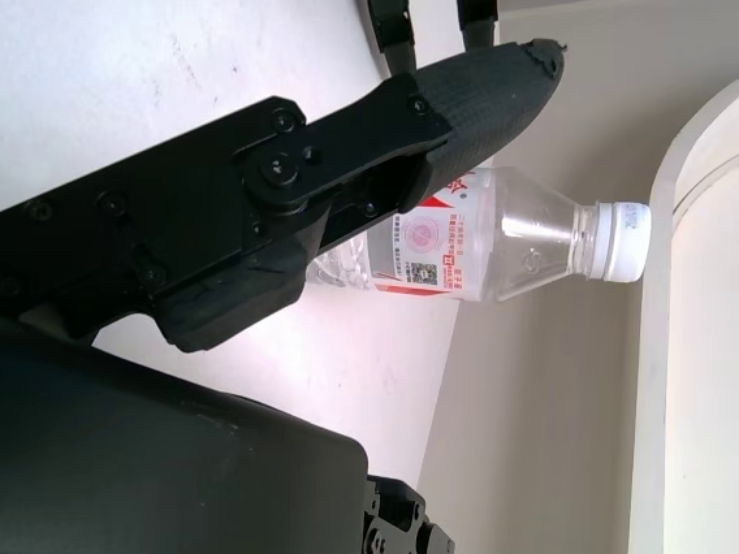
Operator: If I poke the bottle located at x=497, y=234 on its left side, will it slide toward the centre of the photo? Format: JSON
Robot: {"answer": "no"}
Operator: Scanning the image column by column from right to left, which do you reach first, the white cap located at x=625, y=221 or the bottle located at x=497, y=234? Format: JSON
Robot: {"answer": "the white cap"}
